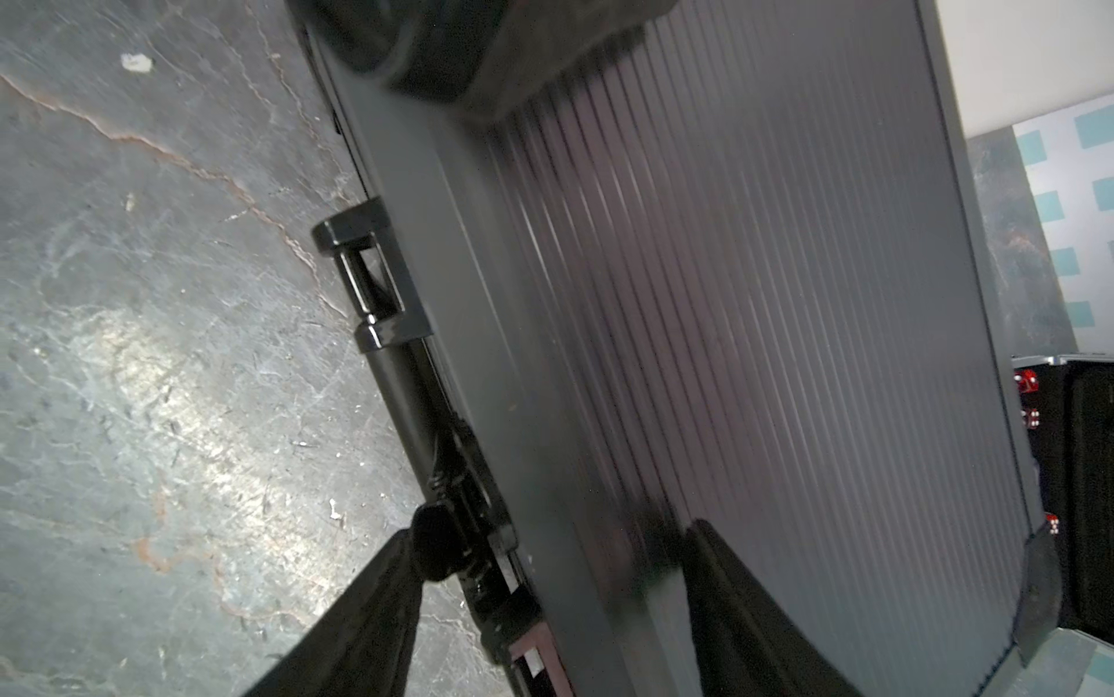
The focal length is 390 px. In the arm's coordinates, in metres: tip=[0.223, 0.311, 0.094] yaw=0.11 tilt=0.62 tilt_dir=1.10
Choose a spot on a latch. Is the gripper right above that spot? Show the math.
Latch: at (470, 524)
Spot straight below the gripper: (550, 560)
Offset right in the image ≈ -0.018 m
Offset up in the image ≈ 0.008 m
Image right, in the arm's axes = (cos(yaw), sin(yaw)) = (cos(0.11), sin(0.11)) = (0.994, 0.110)
Image up, in the arm's axes = (-sin(yaw), cos(yaw)) = (-0.110, 0.994)
Move = offset right × image right + offset up × image up = -0.018 × (0.994, 0.110) + 0.008 × (-0.110, 0.994) = (-0.019, 0.006) m
Target = tip + move = (0.223, 0.311) + (-0.019, 0.006) = (0.204, 0.317) m
Length of the move = √((-0.019)² + 0.006²) = 0.01992 m
Lined up (within 0.02 m)? 0.01992 < 0.02, so yes
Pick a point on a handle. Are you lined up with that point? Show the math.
Handle: at (385, 338)
Spot straight below the gripper: (550, 560)
Offset right in the image ≈ -0.040 m
Offset up in the image ≈ 0.050 m
Image right, in the arm's axes = (cos(yaw), sin(yaw)) = (cos(0.11), sin(0.11)) = (0.994, 0.110)
Image up, in the arm's axes = (-sin(yaw), cos(yaw)) = (-0.110, 0.994)
Move = offset right × image right + offset up × image up = -0.040 × (0.994, 0.110) + 0.050 × (-0.110, 0.994) = (-0.045, 0.045) m
Target = tip + move = (0.223, 0.311) + (-0.045, 0.045) = (0.178, 0.356) m
Length of the move = √((-0.045)² + 0.045²) = 0.064 m
Lined up (within 0.02 m)? 0.064 ≥ 0.02, so no
